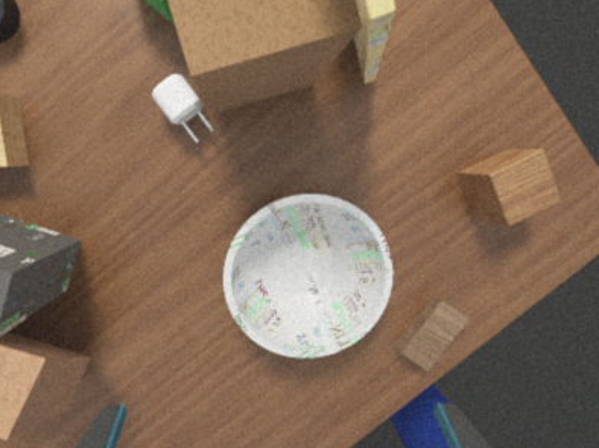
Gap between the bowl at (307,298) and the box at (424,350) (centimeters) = 5.7 centimeters
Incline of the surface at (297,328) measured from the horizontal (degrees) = 56 degrees
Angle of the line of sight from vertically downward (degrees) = 13 degrees
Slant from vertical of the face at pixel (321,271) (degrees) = 89 degrees
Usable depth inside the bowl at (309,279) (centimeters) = 3.8 centimeters
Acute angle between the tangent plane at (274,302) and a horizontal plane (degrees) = 45 degrees
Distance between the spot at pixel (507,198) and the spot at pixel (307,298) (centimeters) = 15.4 centimeters
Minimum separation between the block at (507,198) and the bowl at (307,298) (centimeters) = 8.2 centimeters
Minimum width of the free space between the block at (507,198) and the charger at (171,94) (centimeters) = 18.6 centimeters
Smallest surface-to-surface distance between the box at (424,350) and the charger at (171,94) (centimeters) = 21.4 centimeters
